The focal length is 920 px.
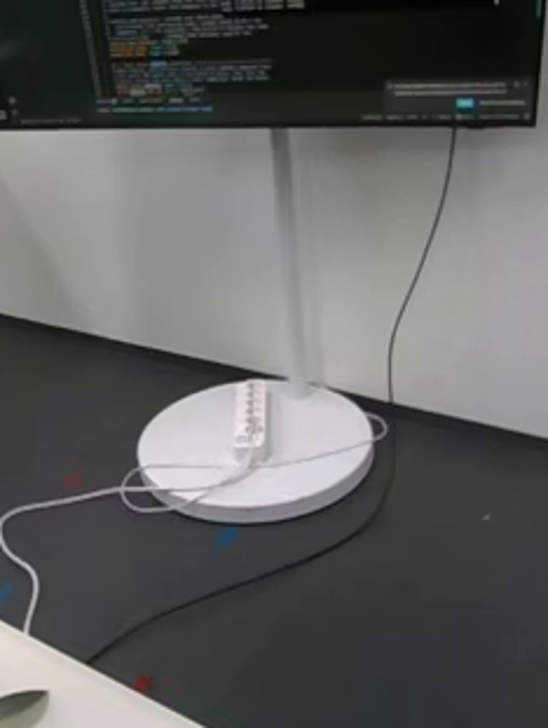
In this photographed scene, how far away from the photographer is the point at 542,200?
74.83 inches

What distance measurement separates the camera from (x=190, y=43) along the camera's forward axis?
176.7 centimetres

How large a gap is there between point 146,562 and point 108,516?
194mm

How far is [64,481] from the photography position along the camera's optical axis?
2187mm

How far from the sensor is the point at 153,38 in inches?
70.28

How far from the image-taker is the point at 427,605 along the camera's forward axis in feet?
5.77

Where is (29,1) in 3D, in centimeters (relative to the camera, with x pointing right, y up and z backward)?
(-50.2, 74.9, -182.8)

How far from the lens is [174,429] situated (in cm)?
226.6

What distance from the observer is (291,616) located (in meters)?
1.75

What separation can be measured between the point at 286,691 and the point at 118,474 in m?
0.78

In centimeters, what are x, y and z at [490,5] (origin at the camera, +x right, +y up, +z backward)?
(36.0, 60.3, -157.9)

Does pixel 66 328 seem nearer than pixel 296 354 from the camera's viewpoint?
No

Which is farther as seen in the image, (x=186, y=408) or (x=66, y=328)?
(x=66, y=328)

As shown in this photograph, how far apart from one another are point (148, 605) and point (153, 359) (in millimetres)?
1051

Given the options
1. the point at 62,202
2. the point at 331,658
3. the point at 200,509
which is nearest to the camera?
the point at 331,658

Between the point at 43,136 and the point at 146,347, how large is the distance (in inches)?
26.66

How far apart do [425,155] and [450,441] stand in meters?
0.68

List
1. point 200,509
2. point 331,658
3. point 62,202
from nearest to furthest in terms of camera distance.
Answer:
point 331,658
point 200,509
point 62,202

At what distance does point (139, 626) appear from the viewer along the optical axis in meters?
1.74

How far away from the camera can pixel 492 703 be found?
1549 millimetres

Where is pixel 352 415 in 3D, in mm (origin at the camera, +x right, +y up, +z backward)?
(186, -125, -2295)

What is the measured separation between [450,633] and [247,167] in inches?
45.02

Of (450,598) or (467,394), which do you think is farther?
(467,394)
